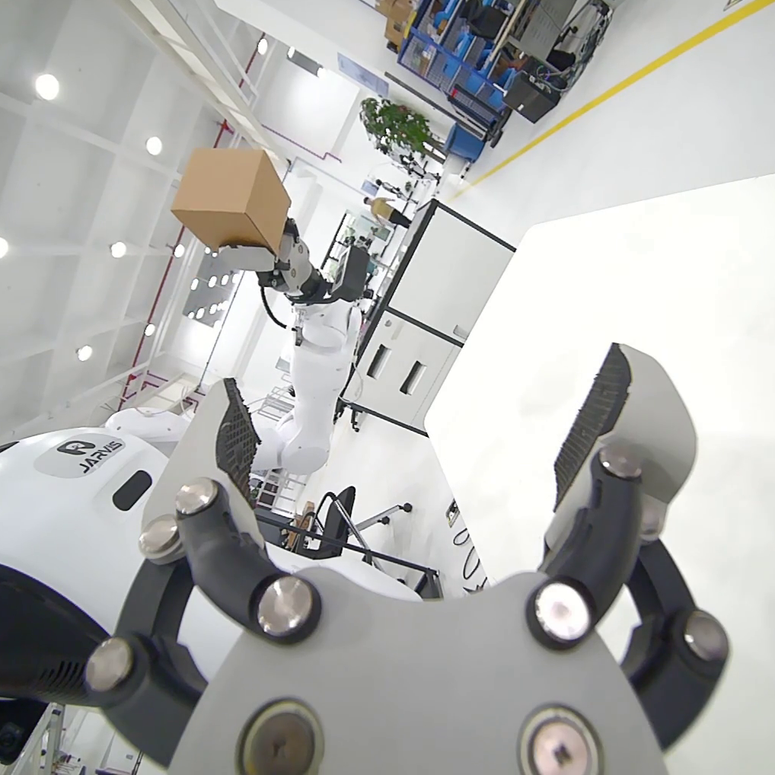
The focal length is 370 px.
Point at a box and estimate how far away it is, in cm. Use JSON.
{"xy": [231, 198], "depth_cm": 35.8}
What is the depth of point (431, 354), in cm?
127.1
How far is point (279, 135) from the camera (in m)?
5.815
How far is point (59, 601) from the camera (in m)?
0.297
